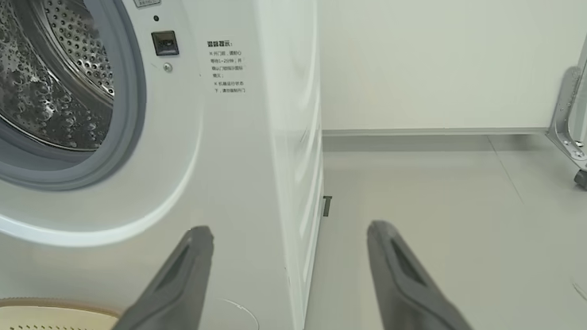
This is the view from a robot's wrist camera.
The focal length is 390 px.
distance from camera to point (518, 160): 99.1 cm
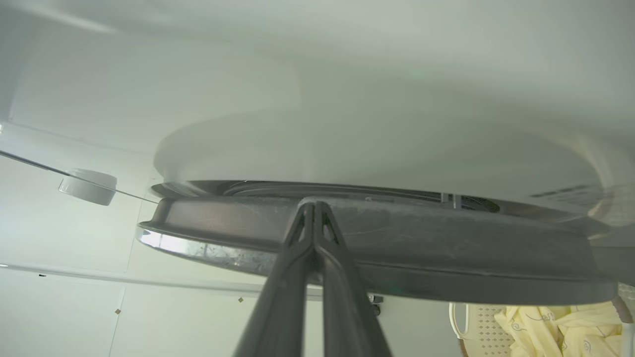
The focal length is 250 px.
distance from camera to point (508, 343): 45.3 cm
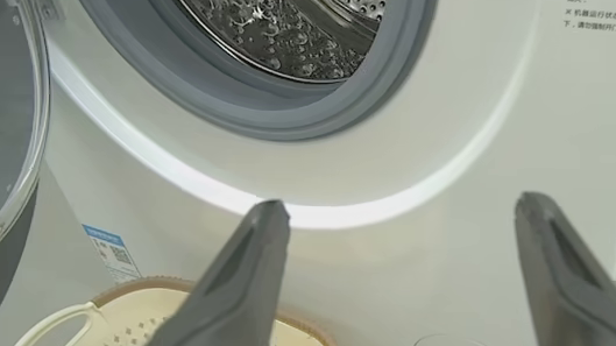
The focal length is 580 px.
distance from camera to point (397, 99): 38.7 cm
